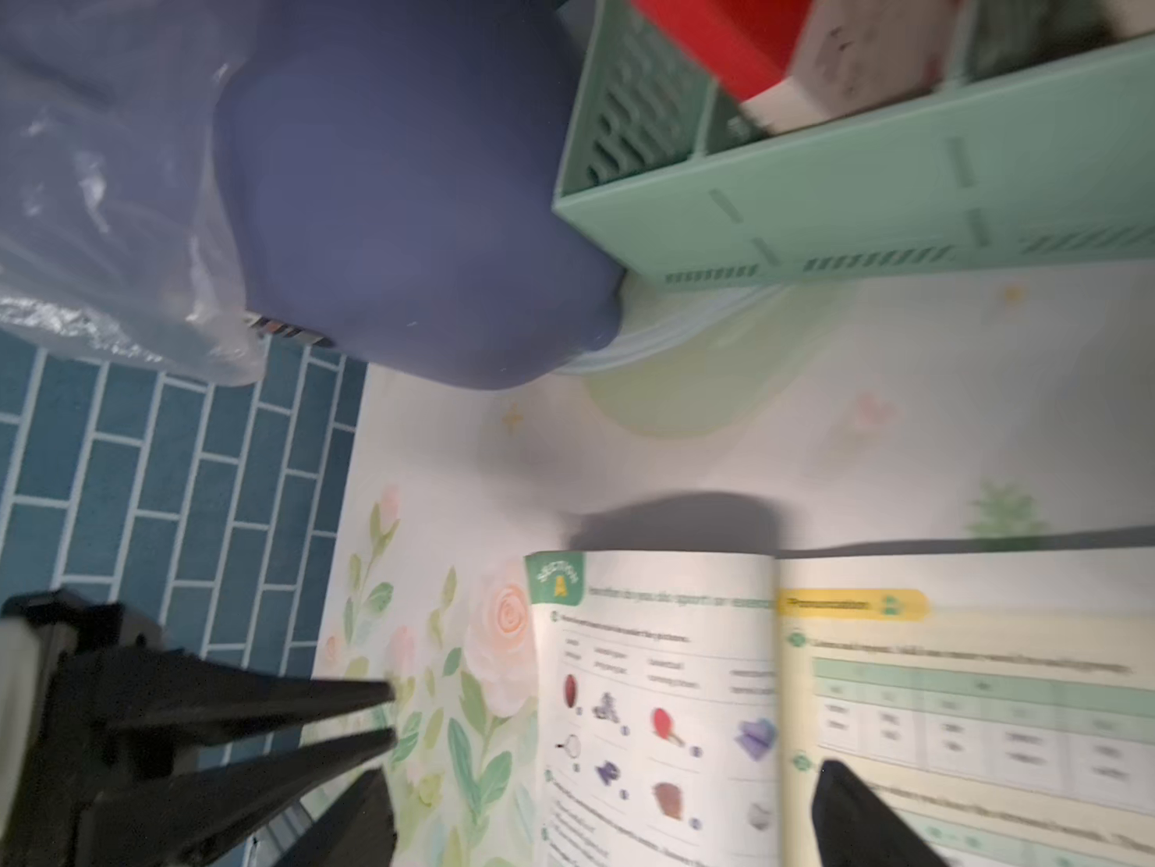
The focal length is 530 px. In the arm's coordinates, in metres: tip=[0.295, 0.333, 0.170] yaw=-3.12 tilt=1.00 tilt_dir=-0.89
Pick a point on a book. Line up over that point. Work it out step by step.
Book: pixel (1061, 704)
Going straight down, the gripper lands at: (860, 702)
Error right in the picture ≈ 0.059 m
Error up in the picture ≈ 0.004 m
Picture right, in the arm's axes = (cos(yaw), sin(yaw)) = (cos(-3.12), sin(-3.12)) = (-1.000, -0.022)
Picture up, in the arm's axes = (-sin(yaw), cos(yaw)) = (0.022, -1.000)
Move = error right × picture right + error up × picture up = 0.059 × (-1.000, -0.022) + 0.004 × (0.022, -1.000) = (-0.059, -0.005) m
Goal = tip + move = (0.295, 0.333) + (-0.059, -0.005) = (0.236, 0.328) m
Length of the move = √((-0.059)² + (-0.005)²) = 0.059 m
Lined up already (within 0.02 m)? 0.059 ≥ 0.02, so no
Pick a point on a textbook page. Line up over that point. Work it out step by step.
Textbook page: pixel (656, 629)
Going straight down, the gripper lands at: (860, 702)
Error right in the picture ≈ -0.073 m
Error up in the picture ≈ 0.025 m
Picture right, in the arm's axes = (cos(yaw), sin(yaw)) = (cos(-3.12), sin(-3.12)) = (-1.000, -0.022)
Picture up, in the arm's axes = (-sin(yaw), cos(yaw)) = (0.022, -1.000)
Move = error right × picture right + error up × picture up = -0.073 × (-1.000, -0.022) + 0.025 × (0.022, -1.000) = (0.074, -0.023) m
Goal = tip + move = (0.295, 0.333) + (0.074, -0.023) = (0.369, 0.310) m
Length of the move = √(0.074² + (-0.023)²) = 0.077 m
Lined up already (within 0.02 m)? 0.077 ≥ 0.02, so no
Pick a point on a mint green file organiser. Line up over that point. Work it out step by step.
Mint green file organiser: pixel (1150, 147)
Going straight down, the gripper lands at: (860, 702)
Error right in the picture ≈ 0.100 m
Error up in the picture ≈ 0.137 m
Picture right, in the arm's axes = (cos(yaw), sin(yaw)) = (cos(-3.12), sin(-3.12)) = (-1.000, -0.022)
Picture up, in the arm's axes = (-sin(yaw), cos(yaw)) = (0.022, -1.000)
Move = error right × picture right + error up × picture up = 0.100 × (-1.000, -0.022) + 0.137 × (0.022, -1.000) = (-0.097, -0.139) m
Goal = tip + move = (0.295, 0.333) + (-0.097, -0.139) = (0.198, 0.194) m
Length of the move = √((-0.097)² + (-0.139)²) = 0.169 m
Lined up already (within 0.02 m)? 0.169 ≥ 0.02, so no
